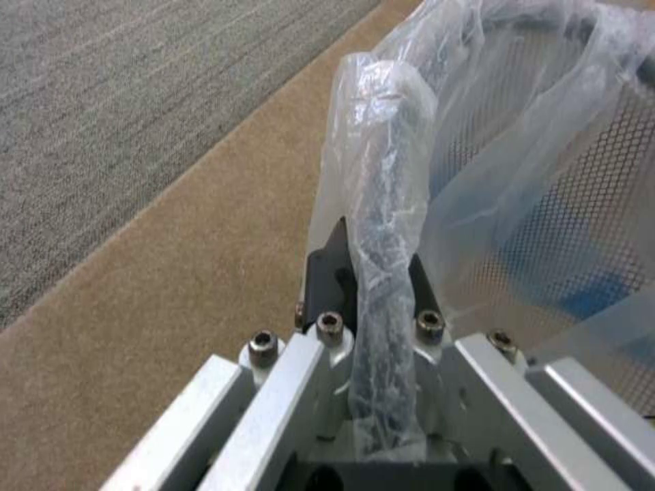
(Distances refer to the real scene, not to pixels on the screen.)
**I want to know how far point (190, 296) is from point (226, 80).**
32.5cm

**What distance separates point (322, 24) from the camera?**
73.3cm

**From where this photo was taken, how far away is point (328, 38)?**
71.1cm

